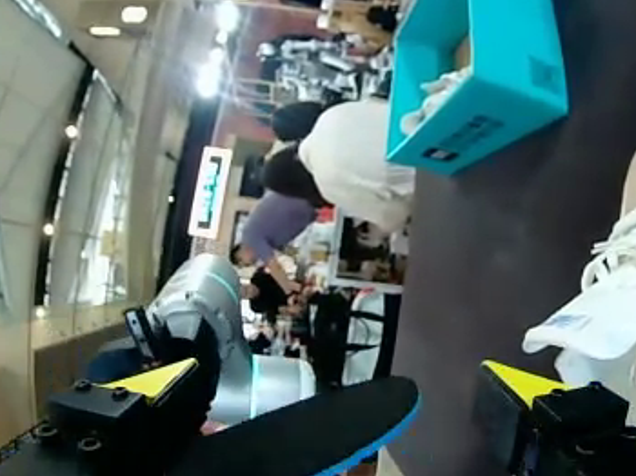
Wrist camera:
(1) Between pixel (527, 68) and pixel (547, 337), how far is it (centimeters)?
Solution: about 34.1 cm
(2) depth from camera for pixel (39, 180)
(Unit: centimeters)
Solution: about 477.4 cm
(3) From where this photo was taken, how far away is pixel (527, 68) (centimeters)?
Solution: about 36.7 cm
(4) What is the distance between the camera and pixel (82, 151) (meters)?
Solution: about 5.569 m
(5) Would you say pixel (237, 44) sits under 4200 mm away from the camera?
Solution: no
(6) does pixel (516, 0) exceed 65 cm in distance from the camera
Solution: no
